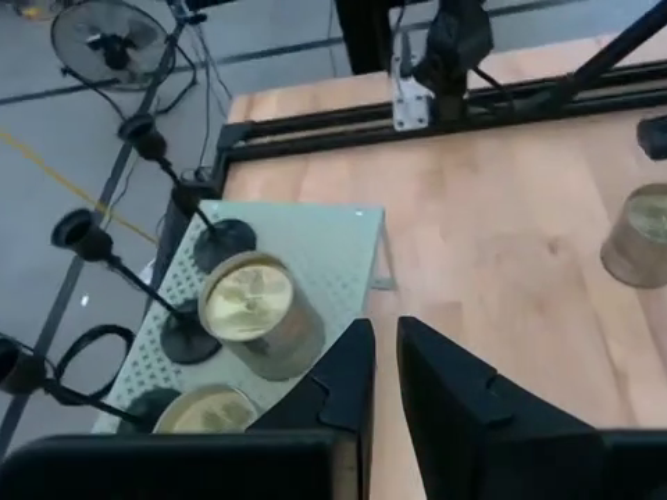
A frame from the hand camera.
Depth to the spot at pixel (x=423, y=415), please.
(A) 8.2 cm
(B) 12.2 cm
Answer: A
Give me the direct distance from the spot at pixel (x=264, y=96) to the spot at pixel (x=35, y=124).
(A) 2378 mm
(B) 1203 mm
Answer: A
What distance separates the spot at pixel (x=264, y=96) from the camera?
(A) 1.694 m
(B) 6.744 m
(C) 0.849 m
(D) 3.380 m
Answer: C
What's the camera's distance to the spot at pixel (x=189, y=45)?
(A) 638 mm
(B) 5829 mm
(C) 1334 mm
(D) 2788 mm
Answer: D
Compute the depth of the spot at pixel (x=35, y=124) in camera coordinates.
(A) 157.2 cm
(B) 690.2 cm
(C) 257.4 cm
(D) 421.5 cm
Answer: C
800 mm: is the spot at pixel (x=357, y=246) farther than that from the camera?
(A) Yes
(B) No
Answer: B
